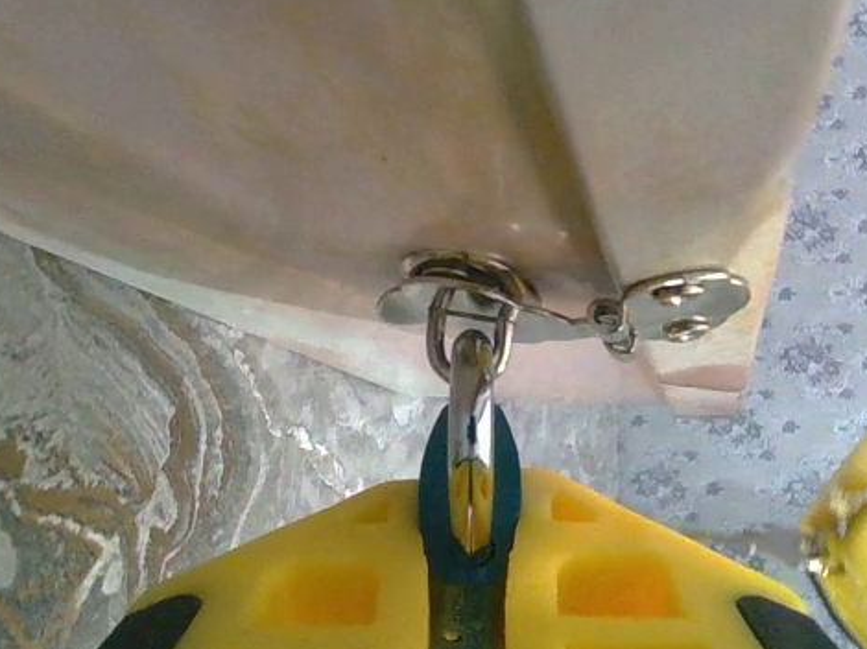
For the tool tip to get to the blue padlock at x=451, y=476, move it 0.001 m left, 0.016 m up and 0.009 m back.
